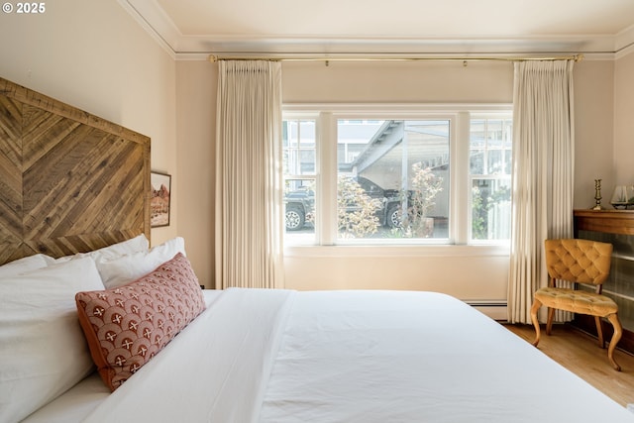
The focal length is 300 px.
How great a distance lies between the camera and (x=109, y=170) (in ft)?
5.70

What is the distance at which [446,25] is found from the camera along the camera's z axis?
261 cm

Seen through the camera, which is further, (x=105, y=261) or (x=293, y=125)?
(x=293, y=125)

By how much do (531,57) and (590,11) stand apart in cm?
49

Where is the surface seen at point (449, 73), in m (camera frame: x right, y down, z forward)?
(1.27, -1.32, 2.92)

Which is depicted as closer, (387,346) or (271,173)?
(387,346)

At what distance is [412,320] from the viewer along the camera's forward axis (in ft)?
4.84

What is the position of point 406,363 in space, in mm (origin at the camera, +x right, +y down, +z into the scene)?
(321, 542, 1085)

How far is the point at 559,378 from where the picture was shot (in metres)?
1.00

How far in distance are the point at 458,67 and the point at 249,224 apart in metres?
2.49

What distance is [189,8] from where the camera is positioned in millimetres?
2400

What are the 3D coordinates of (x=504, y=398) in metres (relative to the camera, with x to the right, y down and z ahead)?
(0.55, 0.55, 0.89)

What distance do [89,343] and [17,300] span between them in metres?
0.23

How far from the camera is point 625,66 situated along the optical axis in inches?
111

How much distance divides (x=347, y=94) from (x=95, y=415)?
2.85 meters

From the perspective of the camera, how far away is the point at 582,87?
2934 mm

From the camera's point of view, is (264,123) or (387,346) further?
(264,123)

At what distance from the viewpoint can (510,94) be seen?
2.93 meters

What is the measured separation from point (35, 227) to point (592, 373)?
3495 mm

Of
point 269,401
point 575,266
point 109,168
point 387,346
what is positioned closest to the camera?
point 269,401

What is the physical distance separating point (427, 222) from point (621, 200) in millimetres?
1580

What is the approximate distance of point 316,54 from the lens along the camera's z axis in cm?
287

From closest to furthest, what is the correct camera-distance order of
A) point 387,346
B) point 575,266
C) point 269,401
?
point 269,401 → point 387,346 → point 575,266
